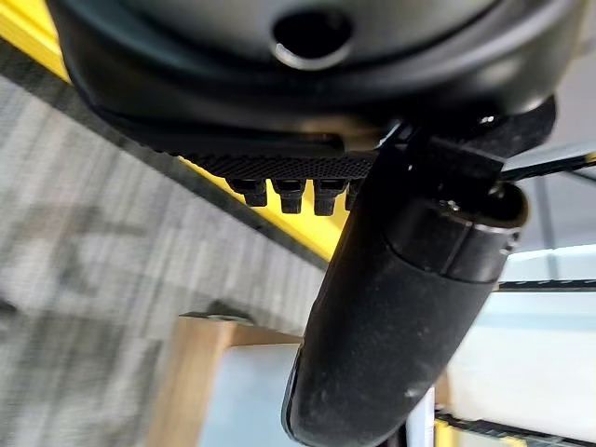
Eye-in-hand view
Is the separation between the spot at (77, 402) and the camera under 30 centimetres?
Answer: no
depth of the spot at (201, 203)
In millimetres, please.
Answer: about 798 millimetres
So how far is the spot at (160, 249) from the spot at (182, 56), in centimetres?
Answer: about 73.8 centimetres
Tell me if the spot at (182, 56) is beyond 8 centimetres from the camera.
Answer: no
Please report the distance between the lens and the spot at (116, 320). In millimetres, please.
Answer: about 606 millimetres
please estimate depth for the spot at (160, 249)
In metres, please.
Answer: about 0.695 metres
